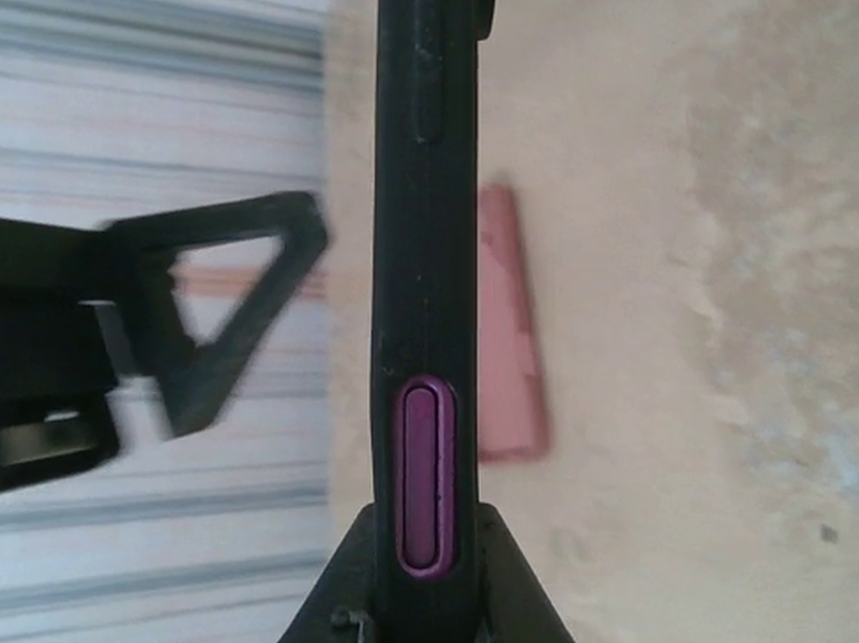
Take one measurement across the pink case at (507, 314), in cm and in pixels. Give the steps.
Real span ≈ 14.6 cm
Edge pixels: (502, 185), (514, 457)
Span in the image = sqrt((514 - 502)^2 + (457 - 185)^2) = 272 px
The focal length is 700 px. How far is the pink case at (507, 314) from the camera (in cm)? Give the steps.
Distance = focal length * real span / span in the image = 700 * 14.6 / 272 = 37.6 cm
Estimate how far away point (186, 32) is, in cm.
70.7
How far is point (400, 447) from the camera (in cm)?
6.4
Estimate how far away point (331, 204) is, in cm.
69.2
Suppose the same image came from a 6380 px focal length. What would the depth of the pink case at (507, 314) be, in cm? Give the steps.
Distance = focal length * real span / span in the image = 6380 * 14.6 / 272 = 342.5 cm
